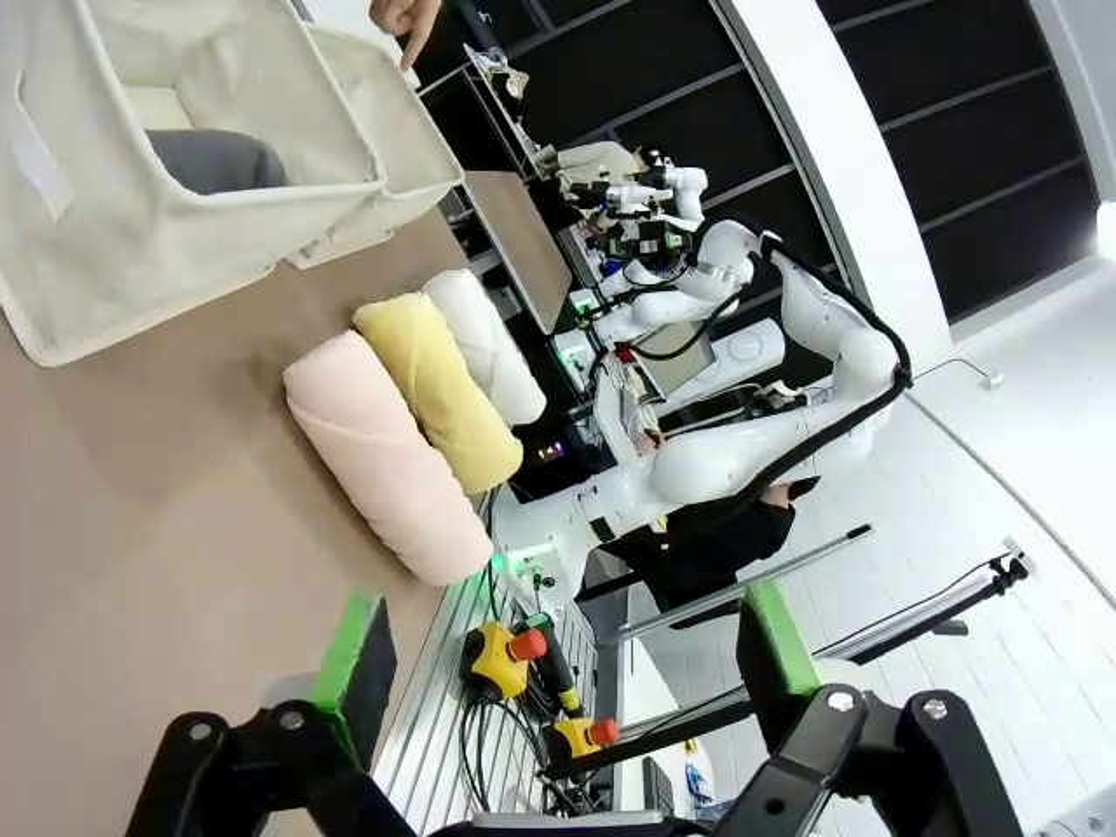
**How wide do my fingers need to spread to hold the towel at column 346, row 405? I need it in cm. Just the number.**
7.2

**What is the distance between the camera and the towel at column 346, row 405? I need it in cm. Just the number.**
43.5

